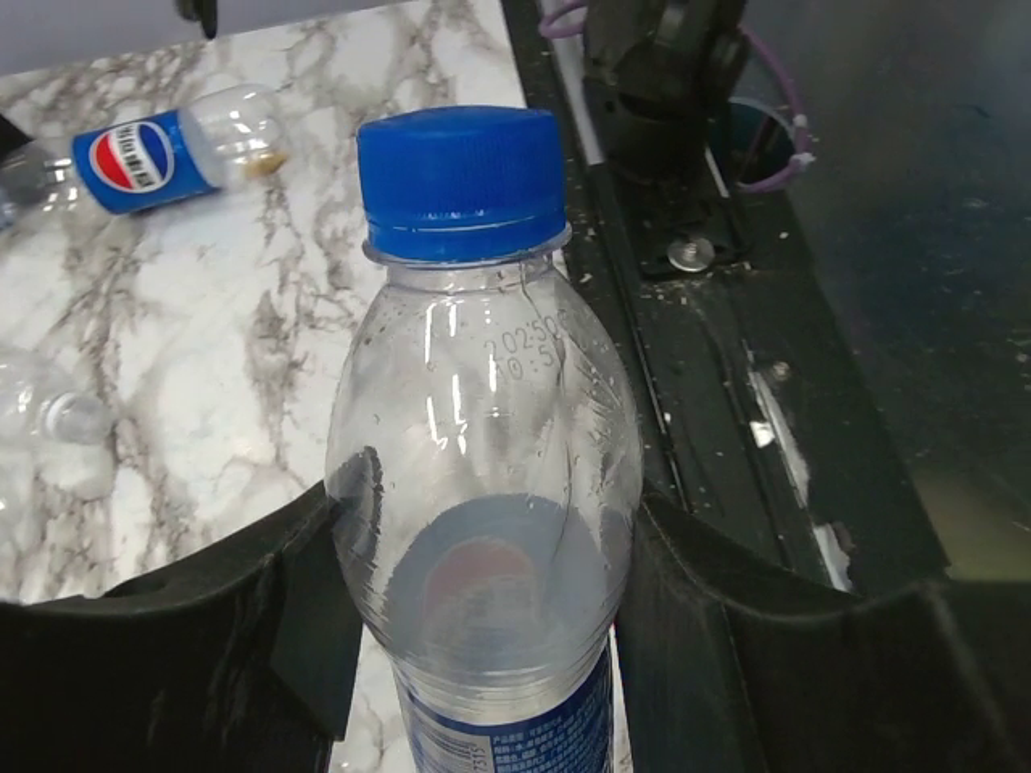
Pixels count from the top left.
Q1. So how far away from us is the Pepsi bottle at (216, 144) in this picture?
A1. It's about 45.6 centimetres away.

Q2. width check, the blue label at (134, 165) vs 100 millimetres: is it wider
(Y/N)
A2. N

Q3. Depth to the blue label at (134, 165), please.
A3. It's about 43.3 centimetres away.

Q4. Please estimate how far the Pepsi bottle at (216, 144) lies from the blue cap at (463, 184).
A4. Straight line: 45.8 centimetres.

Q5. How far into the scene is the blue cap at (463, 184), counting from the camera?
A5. The camera is 8.2 centimetres from the blue cap at (463, 184).

